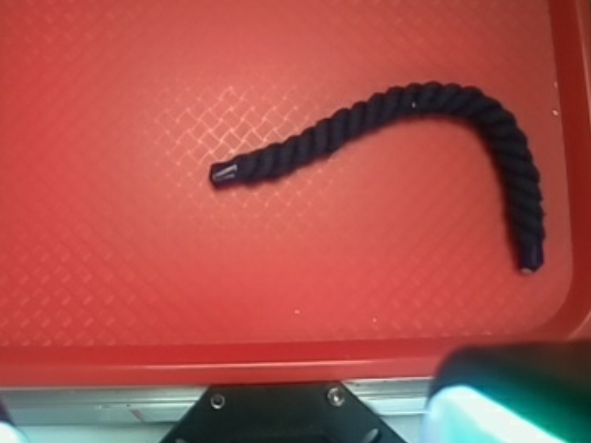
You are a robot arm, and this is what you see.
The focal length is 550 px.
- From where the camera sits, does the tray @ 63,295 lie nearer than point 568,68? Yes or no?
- yes
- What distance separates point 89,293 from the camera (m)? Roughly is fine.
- Estimated at 0.29 m.
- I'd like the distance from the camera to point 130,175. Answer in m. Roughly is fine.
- About 0.30 m from the camera.
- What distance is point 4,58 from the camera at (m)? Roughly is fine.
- Around 0.30 m.
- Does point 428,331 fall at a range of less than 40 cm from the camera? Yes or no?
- yes
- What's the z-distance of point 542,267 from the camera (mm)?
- That's 323 mm.
